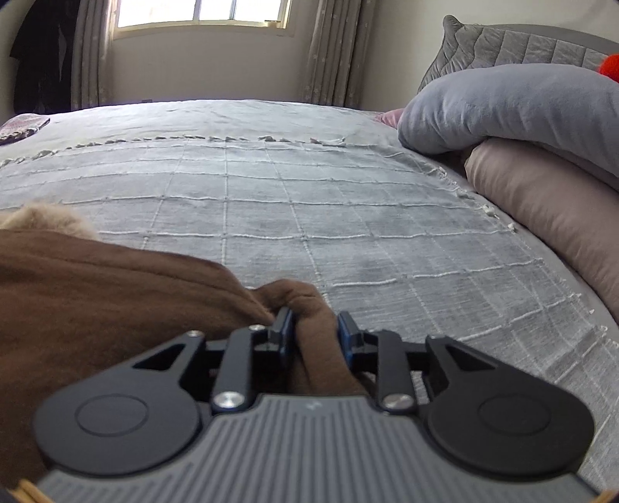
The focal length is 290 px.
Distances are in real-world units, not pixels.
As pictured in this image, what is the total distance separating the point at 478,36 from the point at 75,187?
146.3 cm

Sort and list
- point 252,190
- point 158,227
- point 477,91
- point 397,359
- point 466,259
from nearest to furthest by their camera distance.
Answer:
point 397,359 → point 158,227 → point 466,259 → point 252,190 → point 477,91

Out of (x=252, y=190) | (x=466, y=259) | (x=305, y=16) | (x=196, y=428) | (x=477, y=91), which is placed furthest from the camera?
(x=305, y=16)

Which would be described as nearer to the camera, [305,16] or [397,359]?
[397,359]

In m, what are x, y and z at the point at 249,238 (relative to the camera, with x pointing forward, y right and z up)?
(0.241, -0.054, 0.009)

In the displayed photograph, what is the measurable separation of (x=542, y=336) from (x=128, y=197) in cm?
43.3

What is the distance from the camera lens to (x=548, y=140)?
299 mm

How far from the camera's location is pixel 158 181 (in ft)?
1.005

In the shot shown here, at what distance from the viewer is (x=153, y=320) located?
107 millimetres

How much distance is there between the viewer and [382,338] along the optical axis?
0.090m

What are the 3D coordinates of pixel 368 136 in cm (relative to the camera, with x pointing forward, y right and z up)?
(68.4, 14.2, 28.8)

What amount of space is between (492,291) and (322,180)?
25.0 cm

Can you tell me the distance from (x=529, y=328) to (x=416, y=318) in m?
0.115

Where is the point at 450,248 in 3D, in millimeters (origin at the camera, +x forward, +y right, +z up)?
(279, 144, 0)

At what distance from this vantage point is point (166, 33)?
4.521 feet

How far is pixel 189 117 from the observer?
0.636 m

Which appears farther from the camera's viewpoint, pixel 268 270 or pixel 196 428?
pixel 268 270

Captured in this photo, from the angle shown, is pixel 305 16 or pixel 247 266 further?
pixel 305 16

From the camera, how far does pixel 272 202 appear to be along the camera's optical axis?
0.303 metres

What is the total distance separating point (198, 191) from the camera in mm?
298

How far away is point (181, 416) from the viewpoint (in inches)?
1.87

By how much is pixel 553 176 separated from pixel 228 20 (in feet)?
7.157

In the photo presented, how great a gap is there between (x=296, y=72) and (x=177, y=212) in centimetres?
199.9
